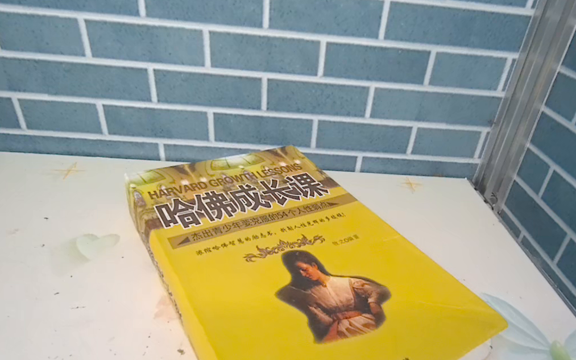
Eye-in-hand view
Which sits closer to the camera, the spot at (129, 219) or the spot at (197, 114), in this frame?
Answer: spot at (129, 219)
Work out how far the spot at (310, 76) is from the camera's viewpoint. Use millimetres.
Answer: 454
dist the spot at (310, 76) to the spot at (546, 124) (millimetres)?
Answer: 275
